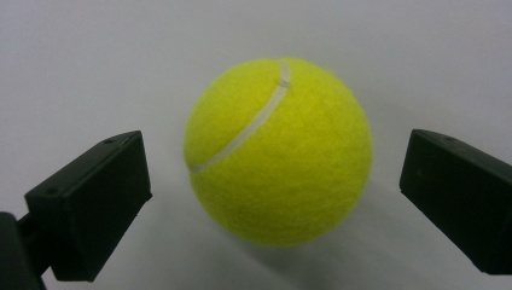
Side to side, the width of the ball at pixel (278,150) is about 59 mm.
